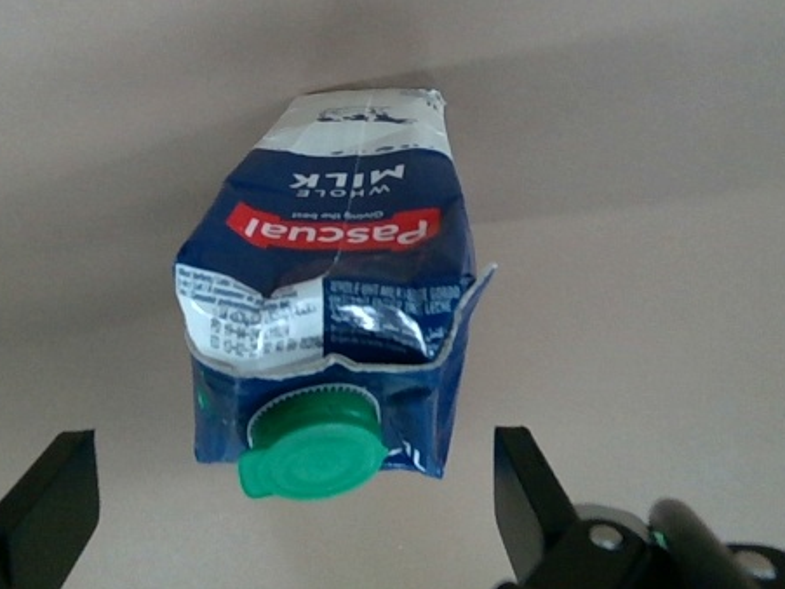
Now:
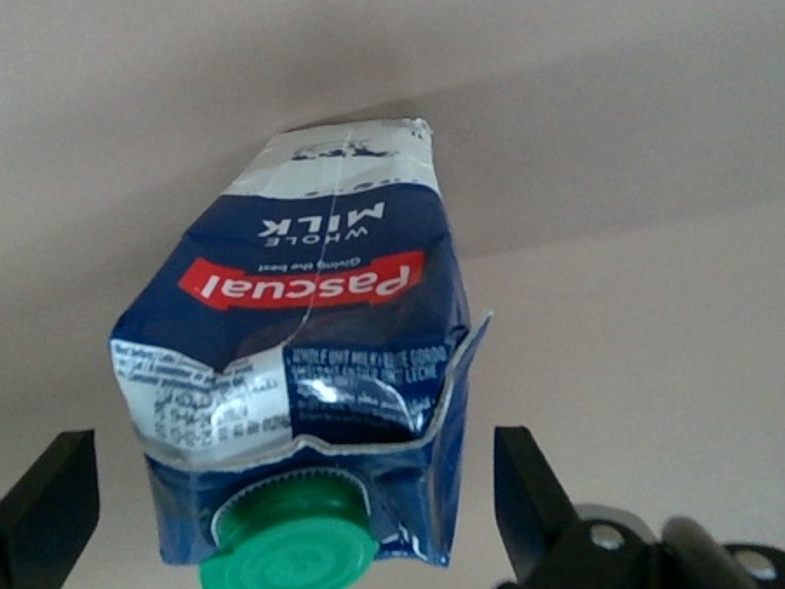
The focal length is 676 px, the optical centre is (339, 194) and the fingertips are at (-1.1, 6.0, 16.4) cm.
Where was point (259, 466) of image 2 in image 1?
[296, 376]
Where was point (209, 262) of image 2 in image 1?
[249, 206]
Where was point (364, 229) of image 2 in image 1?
[386, 186]
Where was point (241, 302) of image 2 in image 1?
[278, 242]
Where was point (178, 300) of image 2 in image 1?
[226, 236]
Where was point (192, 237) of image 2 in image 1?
[232, 184]
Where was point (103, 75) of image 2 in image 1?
[137, 28]
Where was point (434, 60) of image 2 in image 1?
[451, 35]
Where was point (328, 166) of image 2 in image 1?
[351, 129]
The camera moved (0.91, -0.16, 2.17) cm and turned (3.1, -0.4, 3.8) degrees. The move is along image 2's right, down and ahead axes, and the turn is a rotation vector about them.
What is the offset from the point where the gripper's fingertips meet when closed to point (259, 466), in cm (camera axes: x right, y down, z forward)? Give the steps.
In image 1: (296, 376)
Lens distortion: small
Without the rotation = (296, 376) rotated by (-3.1, 0.4, -3.8) degrees = (314, 418)
Shift in x = 314 - 259 = 55 px
Pixels from centre = 314 - 339 = -25 px
Depth = (focal length * move right - pixels from centre * move ahead) / shift = (676 * 0.91 - (-25) * 2.17) / 55 = (615.16 - (-54.25)) / 55 = 669.41 / 55 = 12.2 cm
Right of the camera = (x - centre x) * depth / focal length = (259 - 339) * 12.2 / 676 = -1.4 cm
Down from the camera = (y - centre y) * depth / focal length = (466 - 194) * 12.2 / 676 = 4.9 cm
From the fingertips = (right, down, depth) - fingertips = (-1.4, 4.9, 12.2) - (-1.1, 6.0, 16.4) = (-0.3, -1.1, -4.2) cm
Between the fingers? maybe
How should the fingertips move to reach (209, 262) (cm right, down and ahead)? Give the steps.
In image 1: (249, 206)
Lens distortion: small
Without the rotation = (249, 206) rotated by (-3.1, 0.4, -3.8) degrees = (256, 248)
Shift in x = 256 - 209 = 47 px
Pixels from centre = 256 - 339 = -83 px
Depth = (focal length * move right - pixels from centre * move ahead) / shift = (676 * 0.91 - (-83) * 2.17) / 47 = (615.16 - (-180.11)) / 47 = 795.27 / 47 = 16.9 cm
Right of the camera = (x - centre x) * depth / focal length = (209 - 339) * 16.9 / 676 = -3.2 cm
Down from the camera = (y - centre y) * depth / focal length = (262 - 194) * 16.9 / 676 = 1.7 cm
From the fingertips = (right, down, depth) - fingertips = (-3.2, 1.7, 16.9) - (-1.1, 6.0, 16.4) = (-2.1, -4.3, 0.5) cm
Between the fingers? no
